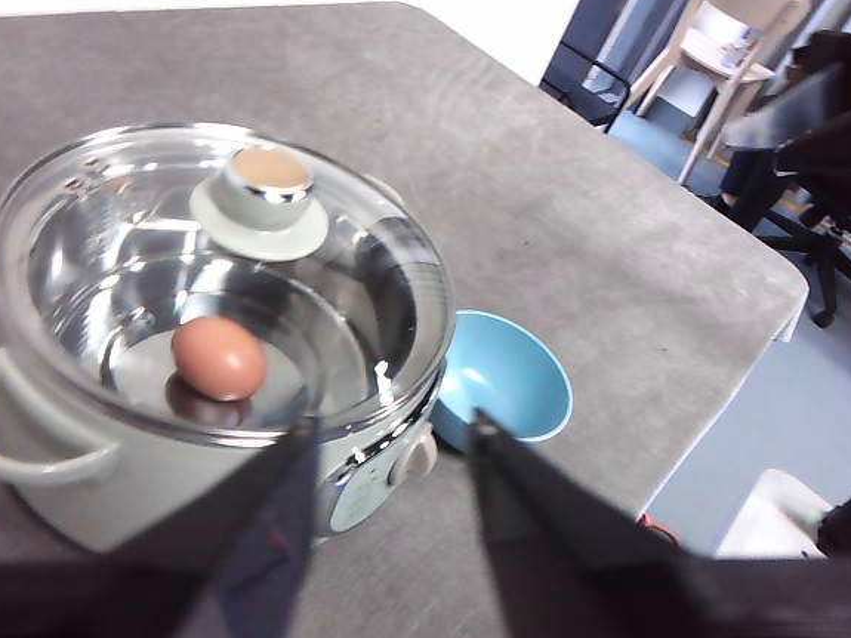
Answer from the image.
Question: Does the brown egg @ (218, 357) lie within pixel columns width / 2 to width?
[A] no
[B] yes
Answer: A

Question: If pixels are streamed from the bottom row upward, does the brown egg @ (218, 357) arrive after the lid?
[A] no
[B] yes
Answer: A

